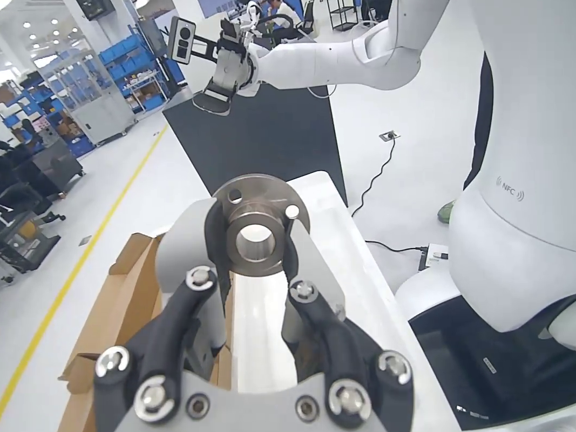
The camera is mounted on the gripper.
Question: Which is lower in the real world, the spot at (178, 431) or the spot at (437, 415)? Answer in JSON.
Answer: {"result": "spot at (437, 415)"}

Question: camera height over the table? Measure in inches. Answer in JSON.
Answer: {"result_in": 16.5}

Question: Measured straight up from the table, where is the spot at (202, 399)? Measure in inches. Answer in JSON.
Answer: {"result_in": 13.9}

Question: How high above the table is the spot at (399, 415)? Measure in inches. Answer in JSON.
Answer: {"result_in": 13.2}

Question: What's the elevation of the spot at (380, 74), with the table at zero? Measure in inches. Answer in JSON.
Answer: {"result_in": 8.8}

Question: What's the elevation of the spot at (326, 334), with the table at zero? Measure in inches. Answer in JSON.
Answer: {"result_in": 13.4}

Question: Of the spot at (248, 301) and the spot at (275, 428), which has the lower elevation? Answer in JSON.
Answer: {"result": "spot at (248, 301)"}

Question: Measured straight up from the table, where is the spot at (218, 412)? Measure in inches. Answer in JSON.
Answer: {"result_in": 13.9}

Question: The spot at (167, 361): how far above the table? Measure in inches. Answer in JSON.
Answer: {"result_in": 14.1}

